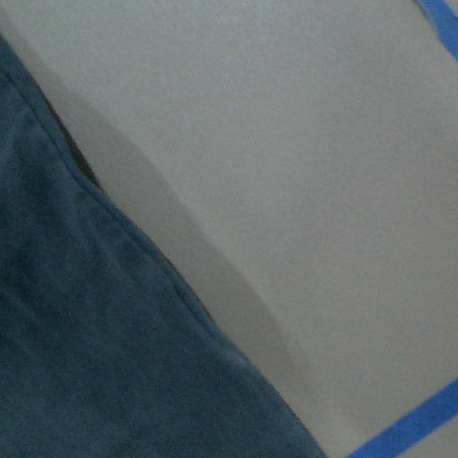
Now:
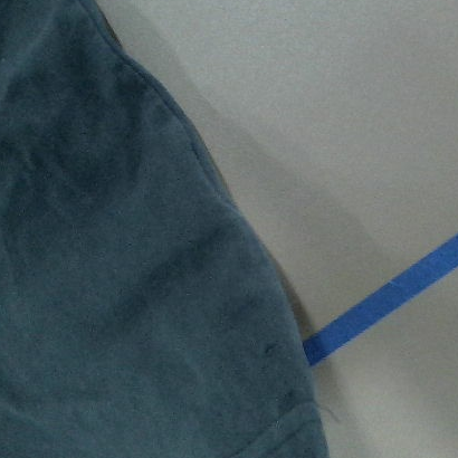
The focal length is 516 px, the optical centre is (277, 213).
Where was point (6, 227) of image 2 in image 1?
out of view
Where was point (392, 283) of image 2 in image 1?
[397, 428]
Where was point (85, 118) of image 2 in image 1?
[51, 248]
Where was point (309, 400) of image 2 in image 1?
out of view
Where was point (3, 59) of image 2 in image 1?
out of view
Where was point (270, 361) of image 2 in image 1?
out of view
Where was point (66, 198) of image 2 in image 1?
[32, 335]
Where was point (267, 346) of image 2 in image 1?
out of view
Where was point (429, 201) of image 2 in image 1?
[433, 339]
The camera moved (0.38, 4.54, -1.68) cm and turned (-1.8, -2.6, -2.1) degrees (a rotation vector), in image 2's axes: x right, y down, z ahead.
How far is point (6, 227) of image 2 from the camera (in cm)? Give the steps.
Same point in image 1: out of view, so can't triangulate
Estimated depth ≈ 23.4 cm
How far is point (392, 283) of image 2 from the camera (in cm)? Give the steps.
Same point in image 1: (397, 428)
Lens distortion: small
Corrected for the turn = (397, 428) rotated by (1.8, 2.6, 2.1) degrees = (413, 416)
Shift in y = 416 − 283 = 133 px
Pixels from centre = 416 − 213 = 203 px
Depth = (focal length × move down − pixels from centre × move ahead) / shift = (516 × 4.54 − 203 × (-1.68)) / 133 = (2342.64 − (-341.04)) / 133 = 2683.68 / 133 = 20.2 cm
